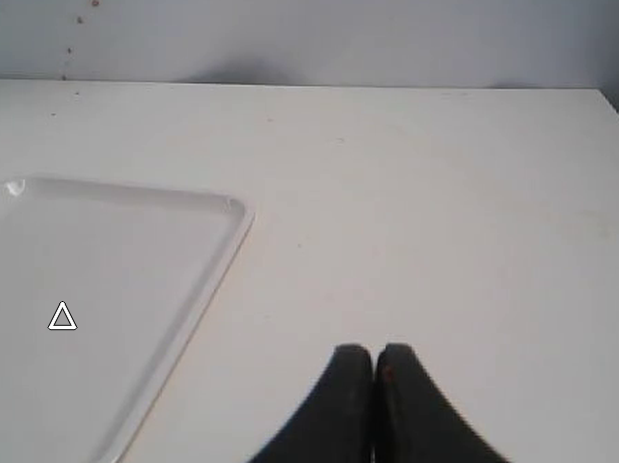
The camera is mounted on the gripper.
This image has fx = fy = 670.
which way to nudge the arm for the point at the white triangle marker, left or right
left

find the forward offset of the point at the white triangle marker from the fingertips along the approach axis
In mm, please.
roughly 267 mm

